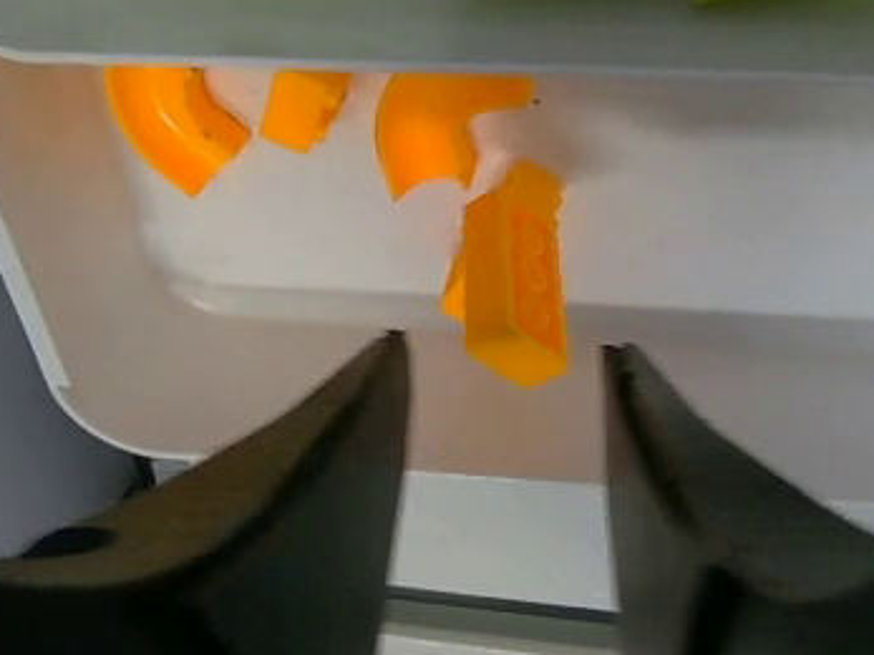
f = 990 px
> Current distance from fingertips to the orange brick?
0.8 in
